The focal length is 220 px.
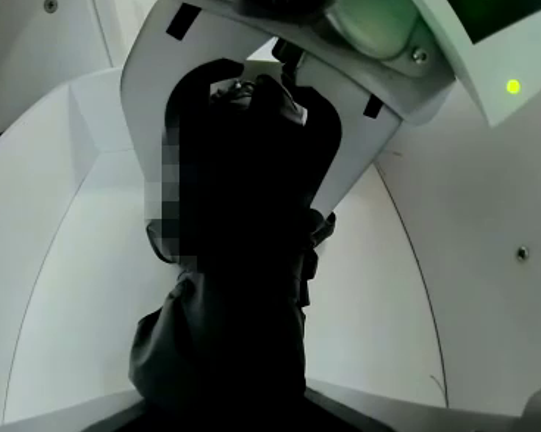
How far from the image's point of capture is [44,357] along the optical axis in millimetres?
66

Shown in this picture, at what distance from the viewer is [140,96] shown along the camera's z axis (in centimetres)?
7.8

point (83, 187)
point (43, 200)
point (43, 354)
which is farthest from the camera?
point (83, 187)

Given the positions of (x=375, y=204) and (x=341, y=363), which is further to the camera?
(x=375, y=204)

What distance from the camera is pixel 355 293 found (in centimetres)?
13.1

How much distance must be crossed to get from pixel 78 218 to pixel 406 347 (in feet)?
0.81

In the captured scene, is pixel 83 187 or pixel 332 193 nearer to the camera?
pixel 332 193

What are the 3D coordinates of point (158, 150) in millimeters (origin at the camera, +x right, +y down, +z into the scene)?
(-49, -32, 94)

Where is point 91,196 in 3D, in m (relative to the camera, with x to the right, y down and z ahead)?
(-0.143, -0.024, 0.149)

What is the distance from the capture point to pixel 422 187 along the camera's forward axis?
16.8cm

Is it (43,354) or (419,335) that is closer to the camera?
(43,354)

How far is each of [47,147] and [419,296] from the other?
294 millimetres

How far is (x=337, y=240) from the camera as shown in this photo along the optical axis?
0.16 m

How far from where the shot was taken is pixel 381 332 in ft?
0.39

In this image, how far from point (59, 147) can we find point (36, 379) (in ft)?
0.56

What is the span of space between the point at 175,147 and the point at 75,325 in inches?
4.44

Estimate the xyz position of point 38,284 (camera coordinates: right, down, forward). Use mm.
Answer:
(-153, 36, 94)

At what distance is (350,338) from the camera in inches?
4.43

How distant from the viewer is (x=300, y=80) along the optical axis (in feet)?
0.28

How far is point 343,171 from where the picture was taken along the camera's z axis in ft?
0.36

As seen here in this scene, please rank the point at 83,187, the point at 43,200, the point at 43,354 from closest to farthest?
the point at 43,354 < the point at 43,200 < the point at 83,187

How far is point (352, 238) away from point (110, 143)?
0.22 meters

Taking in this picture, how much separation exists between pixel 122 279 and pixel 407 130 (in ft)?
0.82
